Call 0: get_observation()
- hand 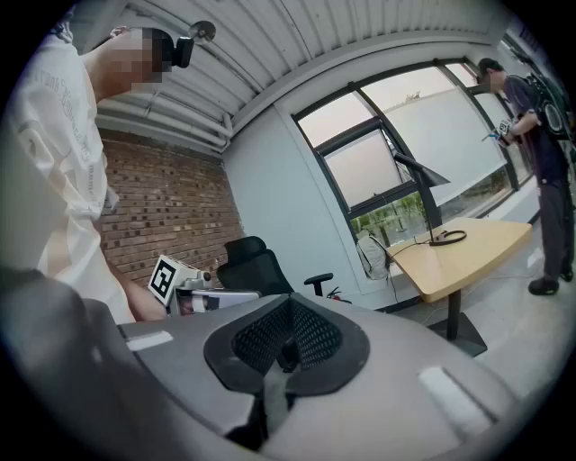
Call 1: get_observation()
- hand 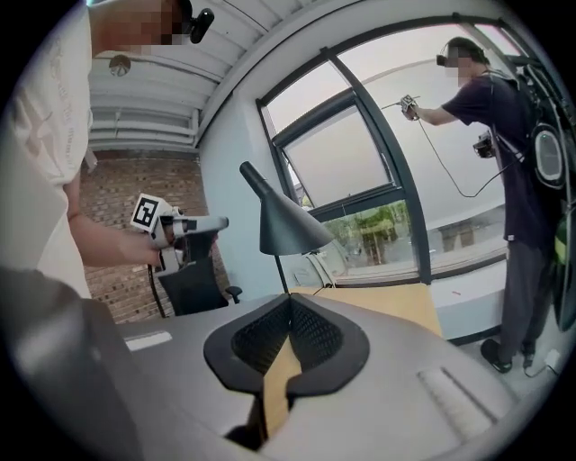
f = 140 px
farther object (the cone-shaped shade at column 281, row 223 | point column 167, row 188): point column 167, row 188
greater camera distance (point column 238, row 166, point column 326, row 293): point column 238, row 166
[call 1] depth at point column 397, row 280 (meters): 0.84
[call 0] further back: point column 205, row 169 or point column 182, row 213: point column 205, row 169
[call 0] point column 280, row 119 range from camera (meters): 1.38
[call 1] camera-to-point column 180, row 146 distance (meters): 1.38
